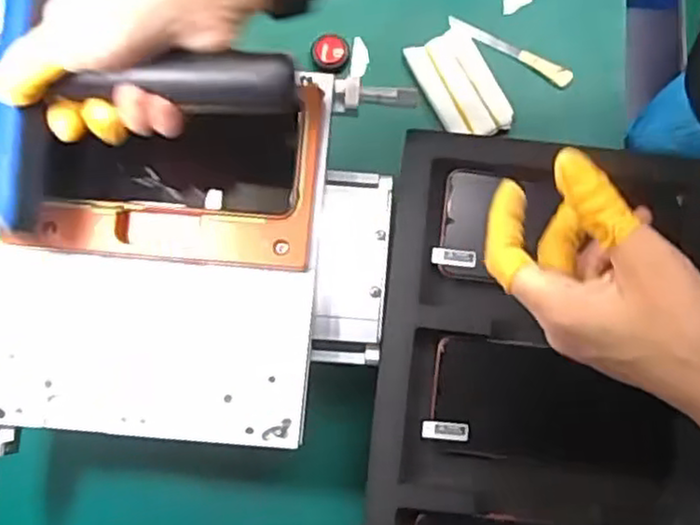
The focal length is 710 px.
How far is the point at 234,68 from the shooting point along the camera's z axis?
13.62 inches

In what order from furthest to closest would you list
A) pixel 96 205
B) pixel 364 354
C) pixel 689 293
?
1. pixel 364 354
2. pixel 96 205
3. pixel 689 293

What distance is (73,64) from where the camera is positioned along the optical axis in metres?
0.334

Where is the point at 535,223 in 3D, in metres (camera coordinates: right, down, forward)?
(0.128, -0.027, 0.476)

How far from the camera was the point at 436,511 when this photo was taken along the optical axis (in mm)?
443

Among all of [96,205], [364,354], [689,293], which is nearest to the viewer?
[689,293]

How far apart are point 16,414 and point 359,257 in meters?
0.228

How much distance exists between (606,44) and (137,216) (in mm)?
396

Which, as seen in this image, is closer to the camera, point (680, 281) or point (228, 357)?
point (680, 281)

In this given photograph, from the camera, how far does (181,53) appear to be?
1.139 ft

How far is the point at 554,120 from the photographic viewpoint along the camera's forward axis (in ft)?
1.849

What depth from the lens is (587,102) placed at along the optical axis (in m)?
0.564

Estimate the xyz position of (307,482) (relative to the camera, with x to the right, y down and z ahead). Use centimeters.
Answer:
(-3.1, 16.7, 54.0)

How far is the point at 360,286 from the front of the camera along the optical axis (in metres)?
0.468

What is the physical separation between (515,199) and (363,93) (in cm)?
15.7

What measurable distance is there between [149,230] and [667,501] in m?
0.371

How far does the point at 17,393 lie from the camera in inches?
17.29

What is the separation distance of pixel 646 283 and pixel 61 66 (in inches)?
11.02

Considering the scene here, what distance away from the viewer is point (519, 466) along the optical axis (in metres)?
0.480

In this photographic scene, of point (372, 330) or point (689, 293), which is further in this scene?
point (372, 330)

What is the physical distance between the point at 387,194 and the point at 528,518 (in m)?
0.233

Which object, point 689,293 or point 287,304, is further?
point 287,304

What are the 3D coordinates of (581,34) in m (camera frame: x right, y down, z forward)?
(0.194, -0.190, 0.574)
